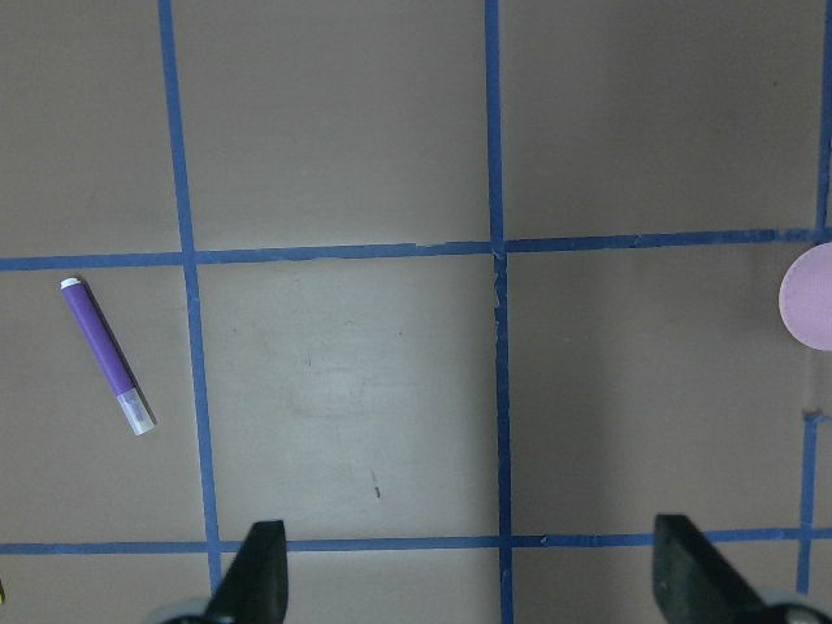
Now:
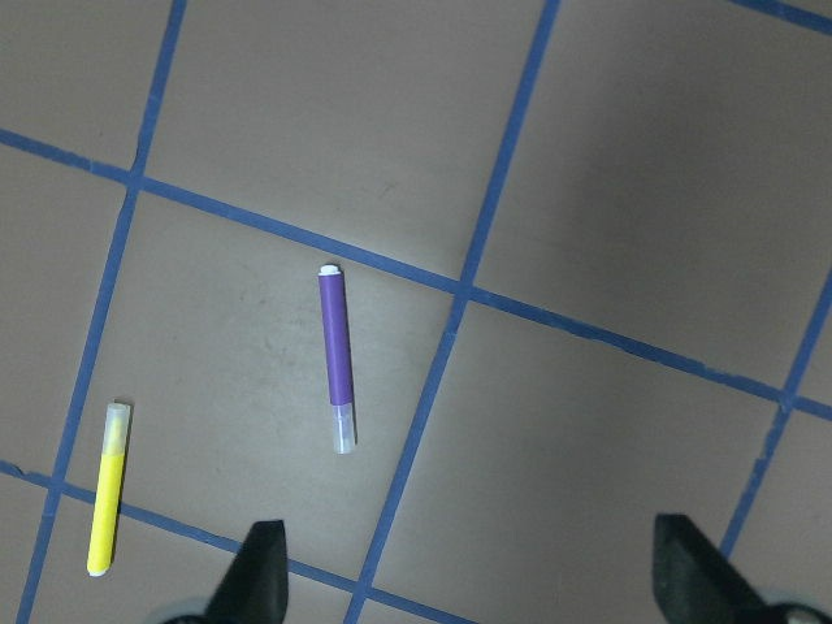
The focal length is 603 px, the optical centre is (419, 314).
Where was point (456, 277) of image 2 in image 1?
[179, 249]
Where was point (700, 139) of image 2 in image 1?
[329, 55]
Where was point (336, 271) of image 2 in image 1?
[75, 281]
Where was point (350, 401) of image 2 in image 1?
[132, 386]
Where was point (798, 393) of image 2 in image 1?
[506, 240]
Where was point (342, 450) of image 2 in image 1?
[141, 431]
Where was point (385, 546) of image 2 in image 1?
[216, 502]
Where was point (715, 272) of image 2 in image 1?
[390, 163]
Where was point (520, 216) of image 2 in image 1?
[208, 177]
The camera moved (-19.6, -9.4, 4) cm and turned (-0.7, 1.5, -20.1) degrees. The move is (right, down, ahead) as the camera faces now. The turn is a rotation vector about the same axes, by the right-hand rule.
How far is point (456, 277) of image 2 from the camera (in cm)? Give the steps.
Match in image 1: (179, 249)
Lens distortion: small
Without the rotation = (179, 249) rotated by (0.7, -1.5, 20.1) degrees = (199, 159)
Shift in x = 199 - 456 = -257 px
Pixels from centre = 199 - 419 = -220 px
Depth = (focal length × move right - pixels from centre × move ahead) / shift = (603 × (-19.6) - (-220) × 4) / (-257) = (-11818.8 - (-880)) / (-257) = -10938.8 / (-257) = 42.6 cm
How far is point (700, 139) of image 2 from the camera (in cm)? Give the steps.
Match in image 1: (329, 55)
Lens distortion: small
Without the rotation = (329, 55) rotated by (0.7, -1.5, 20.1) degrees = (409, 28)
Shift in x = 409 - 700 = -291 px
Pixels from centre = 409 - 419 = -10 px
Depth = (focal length × move right - pixels from centre × move ahead) / shift = (603 × (-19.6) - (-10) × 4) / (-291) = (-11818.8 - (-40)) / (-291) = -11778.8 / (-291) = 40.5 cm
